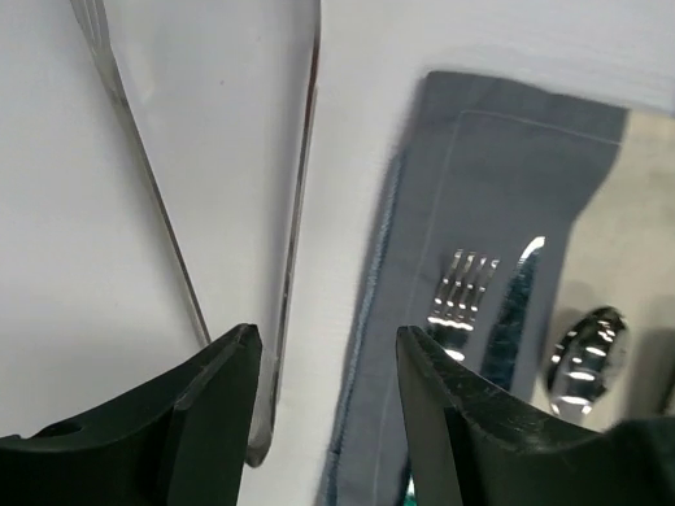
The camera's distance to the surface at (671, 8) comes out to 27.7 cm.
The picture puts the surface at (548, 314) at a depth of 27.0 cm.
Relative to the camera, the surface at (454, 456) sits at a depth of 7.4 cm.
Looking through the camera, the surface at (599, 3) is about 27.5 cm away.
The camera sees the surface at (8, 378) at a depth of 25.6 cm.
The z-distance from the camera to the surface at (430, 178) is 25.9 cm.
